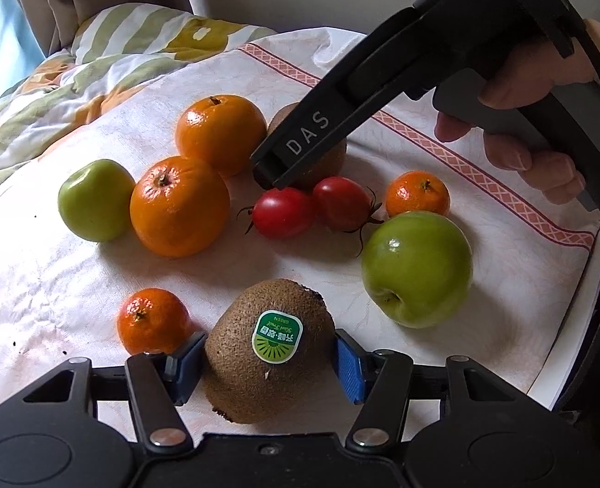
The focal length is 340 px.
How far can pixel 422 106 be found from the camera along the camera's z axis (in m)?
0.251

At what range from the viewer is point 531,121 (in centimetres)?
10.0

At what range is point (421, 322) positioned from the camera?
14.8 cm

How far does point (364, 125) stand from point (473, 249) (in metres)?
0.128

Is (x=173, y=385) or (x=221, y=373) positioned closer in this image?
(x=173, y=385)

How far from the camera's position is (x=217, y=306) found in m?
0.177

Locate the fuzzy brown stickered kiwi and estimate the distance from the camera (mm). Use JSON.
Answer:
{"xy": [269, 351], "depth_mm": 120}

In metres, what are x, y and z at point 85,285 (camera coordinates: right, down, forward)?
(-0.134, 0.025, 0.184)

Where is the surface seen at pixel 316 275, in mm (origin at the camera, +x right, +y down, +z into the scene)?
(9, 17, 186)

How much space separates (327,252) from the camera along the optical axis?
0.193 metres

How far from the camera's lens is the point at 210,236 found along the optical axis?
0.181 m

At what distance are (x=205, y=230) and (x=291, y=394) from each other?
9.7 cm

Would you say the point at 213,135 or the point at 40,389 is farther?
the point at 213,135

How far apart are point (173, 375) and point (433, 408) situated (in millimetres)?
116

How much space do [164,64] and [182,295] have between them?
2.196 feet

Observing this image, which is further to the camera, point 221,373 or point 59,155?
point 59,155

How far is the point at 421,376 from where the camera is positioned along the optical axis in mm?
93

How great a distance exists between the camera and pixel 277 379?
0.389ft
